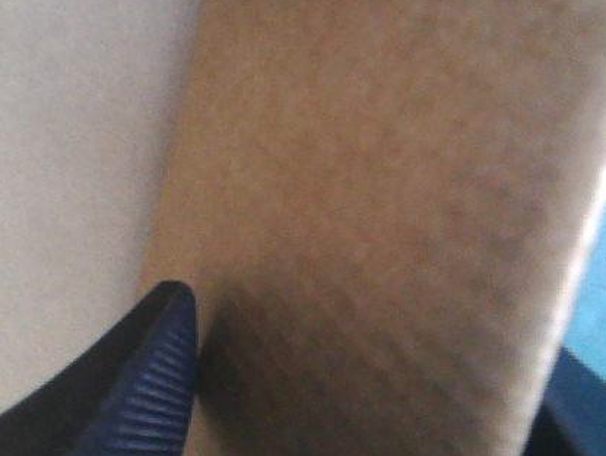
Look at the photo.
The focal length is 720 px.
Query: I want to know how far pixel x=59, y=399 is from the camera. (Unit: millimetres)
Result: ~85 mm.
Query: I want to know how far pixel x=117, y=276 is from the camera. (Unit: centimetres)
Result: ~17.4 cm.
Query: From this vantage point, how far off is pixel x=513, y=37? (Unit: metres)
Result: ~0.070 m.
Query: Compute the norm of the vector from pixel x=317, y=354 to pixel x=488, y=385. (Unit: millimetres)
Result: ~31 mm.
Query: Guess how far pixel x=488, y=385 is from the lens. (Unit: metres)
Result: ~0.073 m.
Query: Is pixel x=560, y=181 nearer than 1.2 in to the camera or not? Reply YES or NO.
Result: NO.
